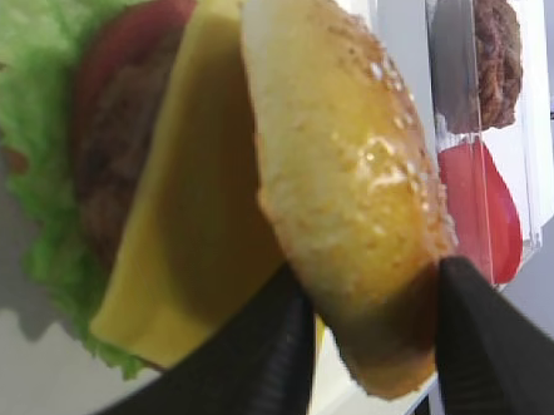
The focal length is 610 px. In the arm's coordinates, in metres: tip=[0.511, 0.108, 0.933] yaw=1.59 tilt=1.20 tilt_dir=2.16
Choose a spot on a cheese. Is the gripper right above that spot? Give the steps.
Cheese: at (184, 238)
Spot straight below the gripper: (374, 325)
Error right in the image ≈ -0.019 m
Error up in the image ≈ 0.017 m
Image right, in the arm's axes = (cos(yaw), sin(yaw)) = (cos(1.59), sin(1.59)) = (-0.019, 1.000)
Image up, in the arm's axes = (-sin(yaw), cos(yaw)) = (-1.000, -0.019)
Move = error right × image right + error up × image up = -0.019 × (-0.019, 1.000) + 0.017 × (-1.000, -0.019) = (-0.017, -0.019) m
New position = tip + move = (0.511, 0.108) + (-0.017, -0.019) = (0.494, 0.089) m
Distance to move = √((-0.017)² + (-0.019)²) = 0.025 m
Lined up (within 0.02 m)? 0.025 ≥ 0.02, so no
